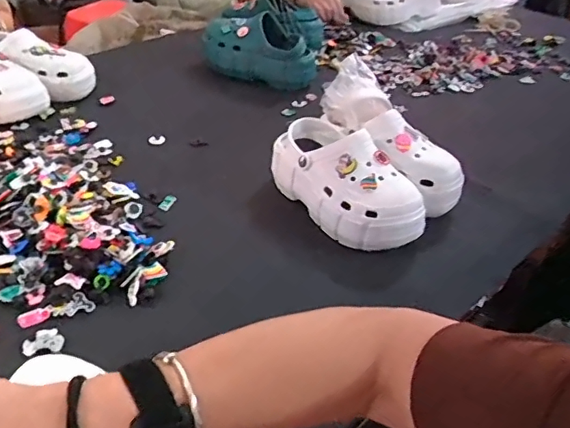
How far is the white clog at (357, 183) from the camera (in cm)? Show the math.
Edges: (290, 123), (415, 239)
True size ≈ 24.0 cm
Apparent size = √((415 − 290)² + (239 − 123)²) = 171 px
Focal length ≈ 510 px
Depth = focal length × true size / apparent size = 510 × 24.0 / 171 = 71.6 cm
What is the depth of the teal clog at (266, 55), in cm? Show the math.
Edges: (202, 35), (316, 65)
True size ≈ 25.7 cm
Apparent size = √((316 − 202)² + (65 − 35)²) = 118 px
Depth = focal length × true size / apparent size = 510 × 25.7 / 118 = 111.1 cm
